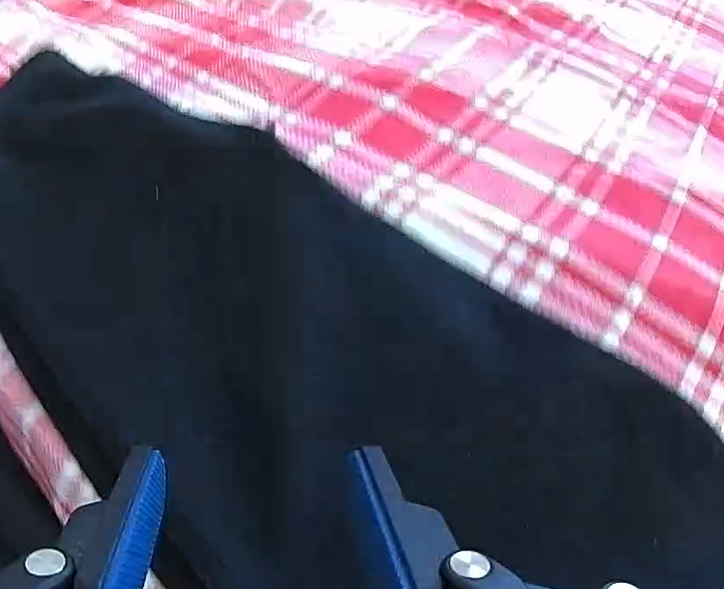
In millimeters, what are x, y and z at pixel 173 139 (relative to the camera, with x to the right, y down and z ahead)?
(-99, -85, 270)

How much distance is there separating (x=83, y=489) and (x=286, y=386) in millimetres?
94

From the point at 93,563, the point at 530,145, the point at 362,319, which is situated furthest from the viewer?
the point at 530,145

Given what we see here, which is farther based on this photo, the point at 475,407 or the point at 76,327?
the point at 76,327

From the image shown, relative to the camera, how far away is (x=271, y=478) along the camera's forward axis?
0.572 ft

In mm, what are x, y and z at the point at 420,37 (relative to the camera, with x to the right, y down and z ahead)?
(47, -177, 346)

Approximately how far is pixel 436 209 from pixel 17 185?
24.3 centimetres

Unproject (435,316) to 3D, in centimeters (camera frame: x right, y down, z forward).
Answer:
(2.7, 0.8, 20.0)

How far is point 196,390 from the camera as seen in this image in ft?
0.645

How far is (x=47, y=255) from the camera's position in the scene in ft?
0.790

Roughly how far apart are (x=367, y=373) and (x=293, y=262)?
0.197 ft

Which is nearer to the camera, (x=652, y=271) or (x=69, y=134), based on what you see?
(x=652, y=271)

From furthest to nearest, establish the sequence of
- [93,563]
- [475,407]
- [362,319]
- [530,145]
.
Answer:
[530,145]
[362,319]
[475,407]
[93,563]

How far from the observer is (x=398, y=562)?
0.263ft

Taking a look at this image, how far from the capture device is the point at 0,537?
7.68 inches

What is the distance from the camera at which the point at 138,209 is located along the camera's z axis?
25.1cm

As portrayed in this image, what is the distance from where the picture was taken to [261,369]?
0.655ft

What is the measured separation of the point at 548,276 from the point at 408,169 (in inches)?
3.50

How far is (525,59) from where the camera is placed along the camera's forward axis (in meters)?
0.327

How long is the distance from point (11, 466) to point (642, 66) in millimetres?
467

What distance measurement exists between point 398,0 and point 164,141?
0.773 feet

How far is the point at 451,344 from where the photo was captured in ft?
0.636
